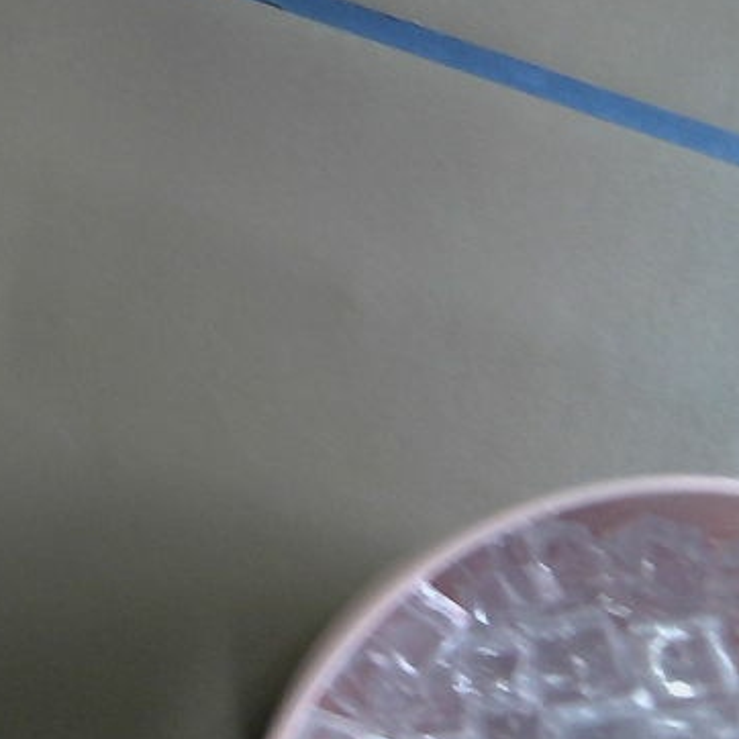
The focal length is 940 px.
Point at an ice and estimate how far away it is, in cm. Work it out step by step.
Pixel: (580, 656)
Opposite edges: (532, 669), (624, 646)
Span in the image = √((624 − 532)² + (669 − 646)²) = 95 px
True span ≈ 2.5 cm
Depth = focal length × true span / span in the image = 940 × 2.5 / 95 = 24.7 cm
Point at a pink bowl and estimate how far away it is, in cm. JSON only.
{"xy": [733, 509], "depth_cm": 23.2}
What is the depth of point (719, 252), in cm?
31.9
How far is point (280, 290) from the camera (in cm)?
31.0
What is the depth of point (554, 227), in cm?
31.6
